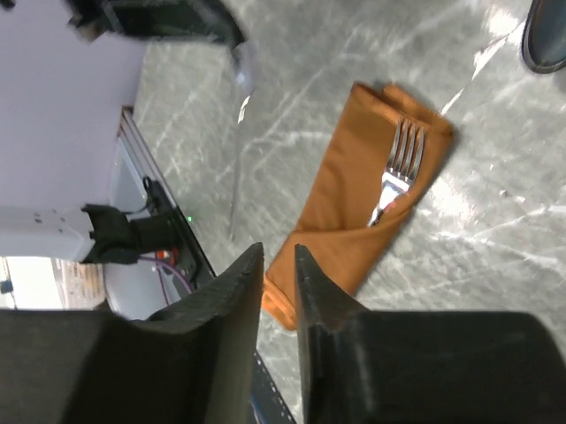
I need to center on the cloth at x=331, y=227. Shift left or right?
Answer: Right.
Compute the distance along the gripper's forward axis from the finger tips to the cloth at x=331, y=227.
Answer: Approx. 112 mm.
